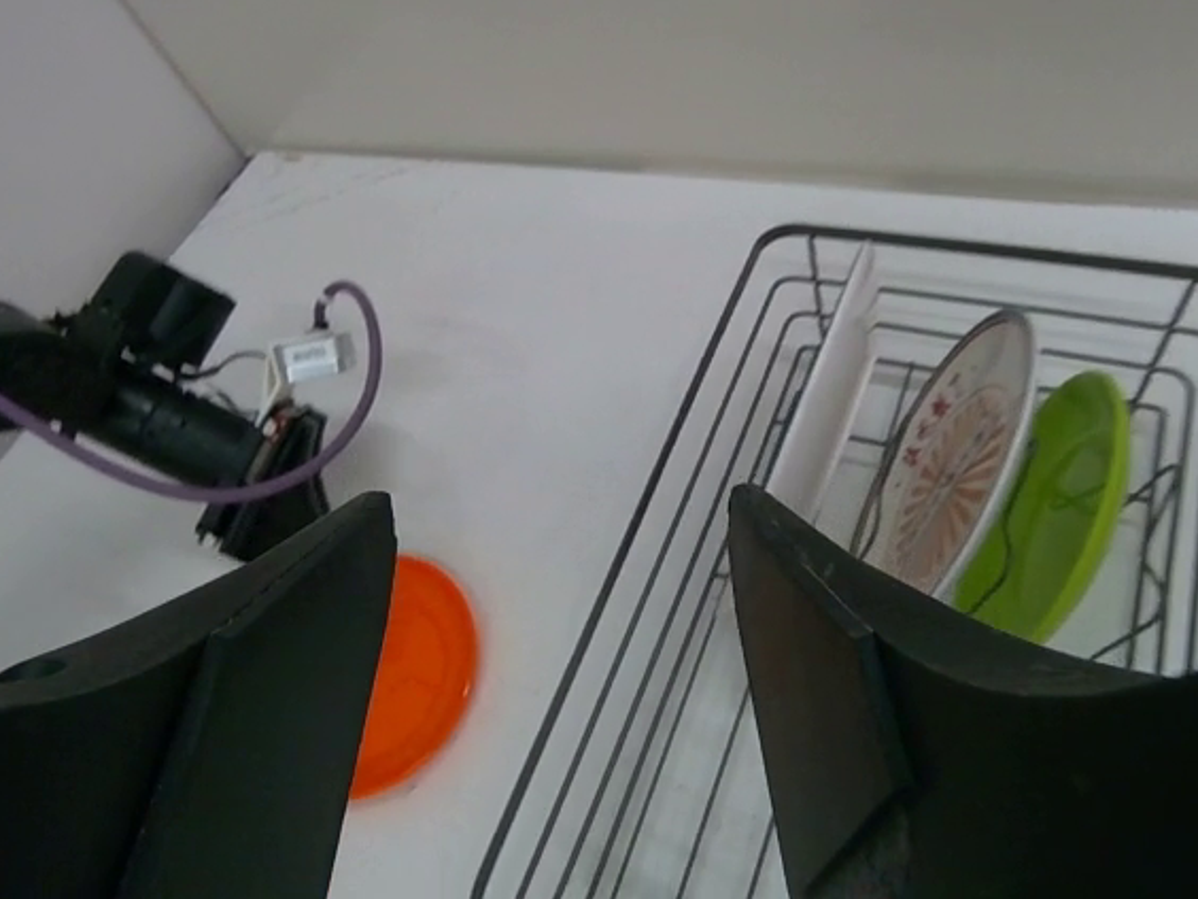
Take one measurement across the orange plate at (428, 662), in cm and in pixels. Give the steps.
True size ~ 12.4 cm
Edges: (402, 780), (445, 574)
Size in the image = sqrt((445 - 402)**2 + (780 - 574)**2) = 210 px
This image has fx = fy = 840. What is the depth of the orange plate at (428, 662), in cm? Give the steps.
Distance from the camera = focal length * true size / size in the image = 840 * 12.4 / 210 = 49.6 cm
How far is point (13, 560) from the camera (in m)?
0.680
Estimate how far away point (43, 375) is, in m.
0.456
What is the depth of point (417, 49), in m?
0.734
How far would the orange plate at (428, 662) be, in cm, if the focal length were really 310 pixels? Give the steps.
Distance from the camera = focal length * true size / size in the image = 310 * 12.4 / 210 = 18.3 cm
